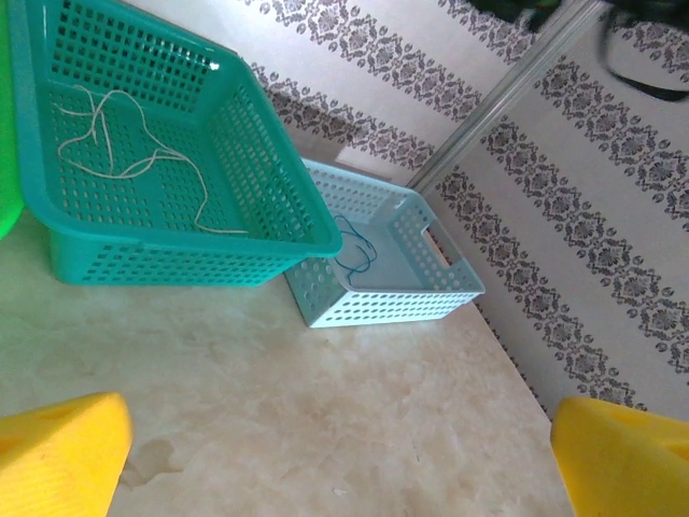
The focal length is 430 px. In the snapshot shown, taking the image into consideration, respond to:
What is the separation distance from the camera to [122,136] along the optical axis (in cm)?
48.3

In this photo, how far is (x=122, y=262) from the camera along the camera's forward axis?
317 millimetres

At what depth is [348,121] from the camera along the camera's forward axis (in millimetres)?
741

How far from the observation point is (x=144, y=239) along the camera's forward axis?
0.28 metres

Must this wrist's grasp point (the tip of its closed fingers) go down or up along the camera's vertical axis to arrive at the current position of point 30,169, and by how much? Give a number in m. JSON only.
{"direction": "up", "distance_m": 0.091}

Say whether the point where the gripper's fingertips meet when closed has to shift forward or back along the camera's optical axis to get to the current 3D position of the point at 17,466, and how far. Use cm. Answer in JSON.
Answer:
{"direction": "back", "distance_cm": 3.0}

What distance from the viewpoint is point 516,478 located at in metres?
0.51

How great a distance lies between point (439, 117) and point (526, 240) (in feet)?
0.94

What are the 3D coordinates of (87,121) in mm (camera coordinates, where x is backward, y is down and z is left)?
(-466, -157, 277)

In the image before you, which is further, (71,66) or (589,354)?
(589,354)

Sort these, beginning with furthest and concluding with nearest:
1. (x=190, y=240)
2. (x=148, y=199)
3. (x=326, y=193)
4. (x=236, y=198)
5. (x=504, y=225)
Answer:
(x=504, y=225) > (x=326, y=193) > (x=236, y=198) > (x=148, y=199) > (x=190, y=240)

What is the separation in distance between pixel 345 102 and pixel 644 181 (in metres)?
0.49

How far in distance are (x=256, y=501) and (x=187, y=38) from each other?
51.0 cm

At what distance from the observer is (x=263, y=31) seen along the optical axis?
0.56 m

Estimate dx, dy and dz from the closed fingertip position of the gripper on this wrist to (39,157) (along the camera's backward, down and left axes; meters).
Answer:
(-0.172, -0.100, 0.190)

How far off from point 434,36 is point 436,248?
338 mm

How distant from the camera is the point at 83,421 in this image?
79 mm

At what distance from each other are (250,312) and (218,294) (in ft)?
0.12

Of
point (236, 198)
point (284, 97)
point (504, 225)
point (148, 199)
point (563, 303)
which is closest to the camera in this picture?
point (148, 199)

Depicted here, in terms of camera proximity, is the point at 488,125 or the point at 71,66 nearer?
the point at 71,66

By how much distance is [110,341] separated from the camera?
0.33m

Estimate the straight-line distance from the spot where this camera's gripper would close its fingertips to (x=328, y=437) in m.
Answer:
0.33

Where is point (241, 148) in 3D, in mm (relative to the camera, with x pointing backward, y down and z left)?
(-526, -142, 119)

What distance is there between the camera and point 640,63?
66.3 cm

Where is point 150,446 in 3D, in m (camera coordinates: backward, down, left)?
(-0.297, 0.131, 0.133)

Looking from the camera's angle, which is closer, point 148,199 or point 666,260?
point 148,199

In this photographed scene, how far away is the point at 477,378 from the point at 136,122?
56.6 centimetres
